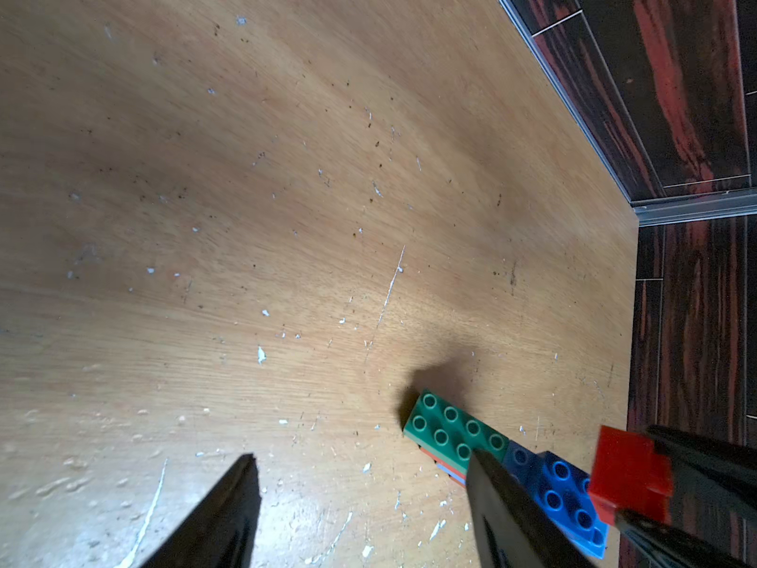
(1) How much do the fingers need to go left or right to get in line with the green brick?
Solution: right by 63 mm
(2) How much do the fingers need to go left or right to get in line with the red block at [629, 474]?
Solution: right by 126 mm
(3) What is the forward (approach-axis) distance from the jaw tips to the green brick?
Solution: 87 mm
